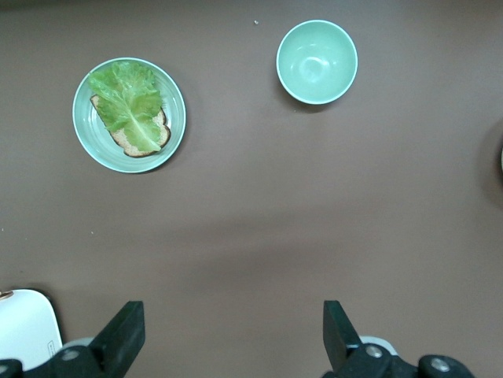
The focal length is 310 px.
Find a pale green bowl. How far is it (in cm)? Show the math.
Position in the image: (317, 58)
Endpoints: (317, 20), (317, 104)
Size in the image = 104 − 20 = 84 px
Real size ≈ 13.9 cm
Distance = focal length × real size / size in the image = 310 × 13.9 / 84 = 51.3 cm
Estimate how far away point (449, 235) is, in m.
0.588
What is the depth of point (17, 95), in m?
0.553
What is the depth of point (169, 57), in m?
0.550
